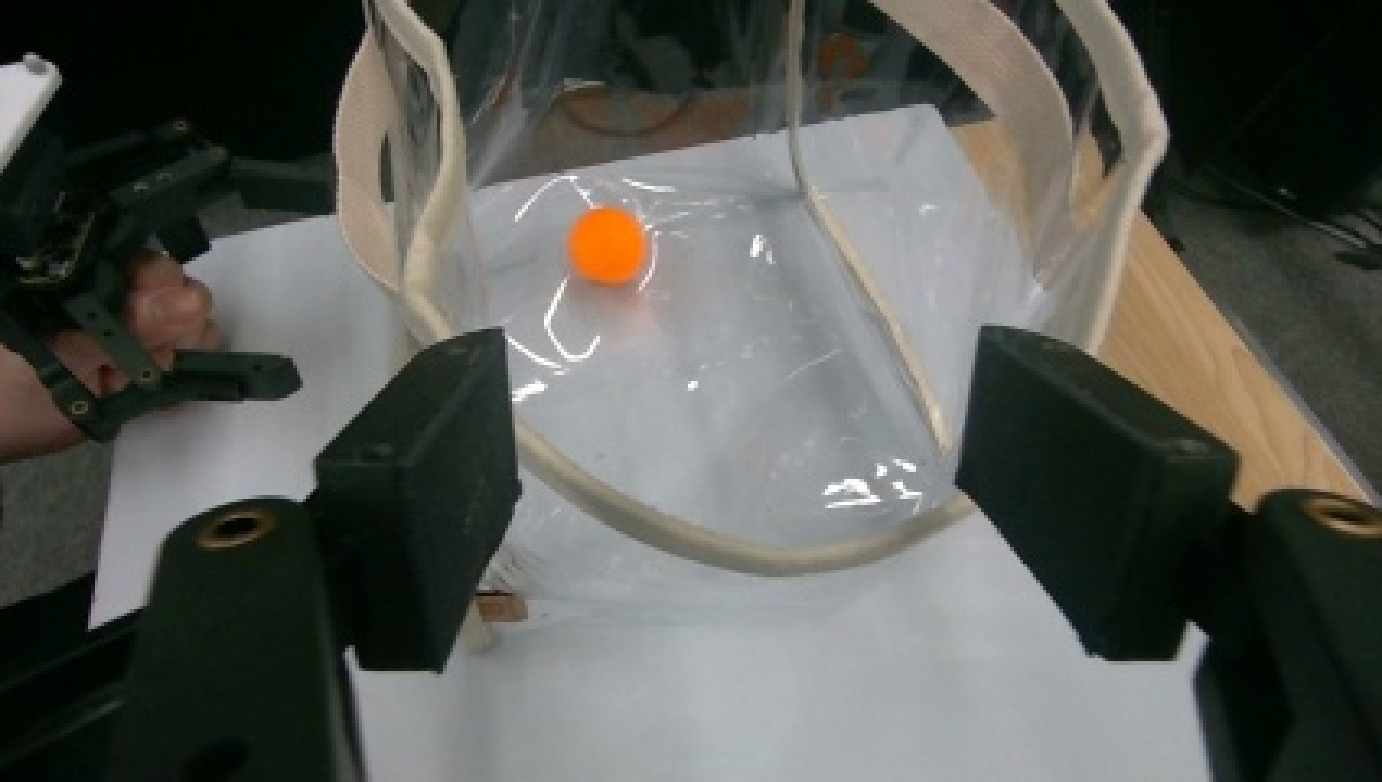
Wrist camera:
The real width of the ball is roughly 4.3 cm.
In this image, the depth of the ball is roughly 36.8 cm.
